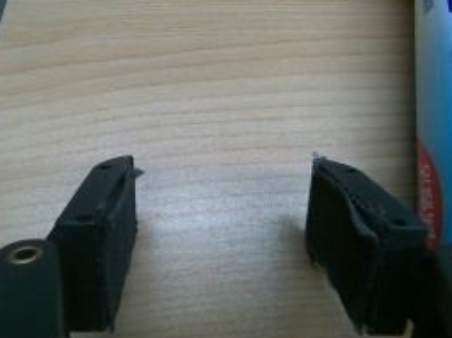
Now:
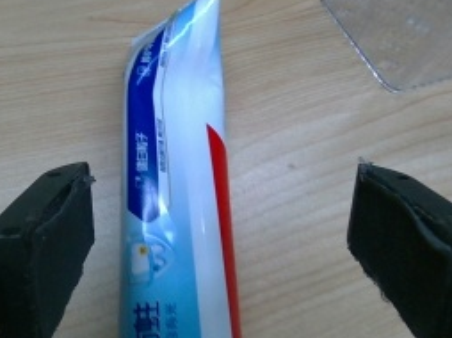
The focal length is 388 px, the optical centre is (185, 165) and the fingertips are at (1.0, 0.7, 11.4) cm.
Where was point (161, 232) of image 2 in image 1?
out of view
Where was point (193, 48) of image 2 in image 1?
out of view
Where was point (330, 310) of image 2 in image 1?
out of view
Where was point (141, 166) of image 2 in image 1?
out of view
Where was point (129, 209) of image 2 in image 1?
[451, 11]
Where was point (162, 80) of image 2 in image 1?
out of view
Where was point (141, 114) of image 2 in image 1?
out of view
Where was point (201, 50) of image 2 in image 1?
out of view
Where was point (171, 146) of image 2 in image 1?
out of view
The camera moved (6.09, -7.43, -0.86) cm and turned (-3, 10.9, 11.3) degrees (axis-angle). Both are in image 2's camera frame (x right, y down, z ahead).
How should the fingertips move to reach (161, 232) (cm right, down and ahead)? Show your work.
In image 1: out of view, so can't triangulate
Depth ≈ 11.9 cm
Right of the camera = (x - centre x) × depth / focal length = (161 - 185) × 11.9 / 388 = -0.7 cm
Down from the camera = (y - centre y) × depth / focal length = (232 - 165) × 11.9 / 388 = 2.1 cm
Offset = (right, down, depth) - fingertips = (-0.7, 2.1, 11.9) - (1.0, 0.7, 11.4) = (-1.7, 1.4, 0.5) cm
Would closing now pinch that exact spot? maybe
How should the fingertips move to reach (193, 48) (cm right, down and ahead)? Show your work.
In image 1: out of view, so can't triangulate
Depth ≈ 16.0 cm
Right of the camera = (x - centre x) × depth / focal length = (193 - 185) × 16.0 / 388 = 0.3 cm
Down from the camera = (y - centre y) × depth / focal length = (48 - 165) × 16.0 / 388 = -4.8 cm
Offset = (right, down, depth) - fingertips = (0.3, -4.8, 16.0) - (1.0, 0.7, 11.4) = (-0.7, -5.5, 4.6) cm
Would closing now pinch that exact spot? no
